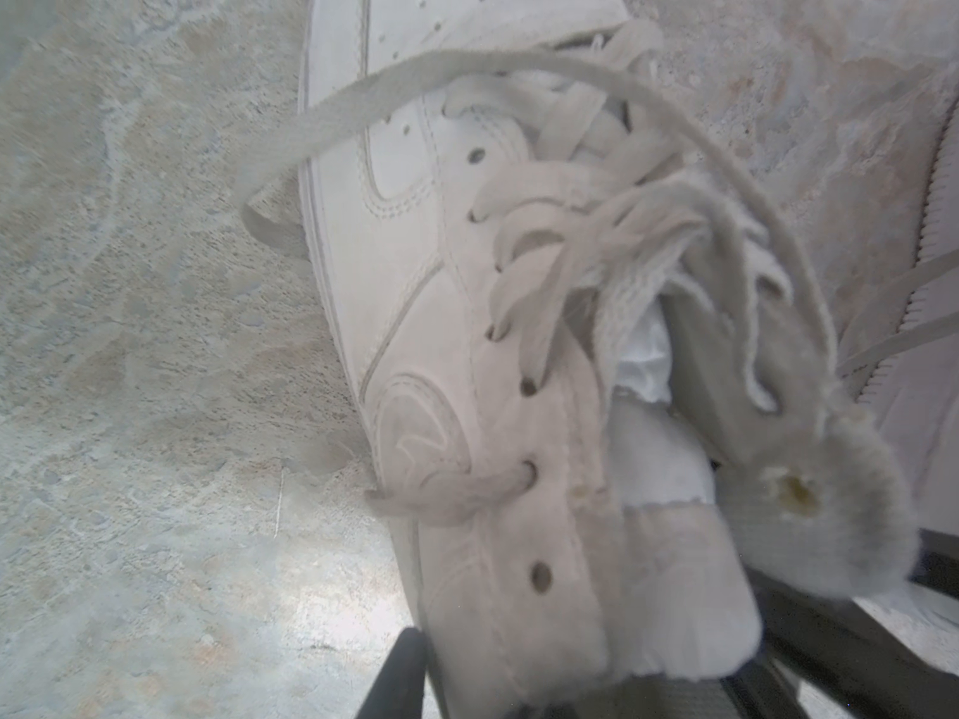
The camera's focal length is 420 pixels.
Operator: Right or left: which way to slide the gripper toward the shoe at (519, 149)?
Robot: Right
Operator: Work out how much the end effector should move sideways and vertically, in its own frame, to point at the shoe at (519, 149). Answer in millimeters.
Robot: Right 13 mm; up 92 mm
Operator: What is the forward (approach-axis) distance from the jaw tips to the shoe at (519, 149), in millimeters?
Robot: 54 mm
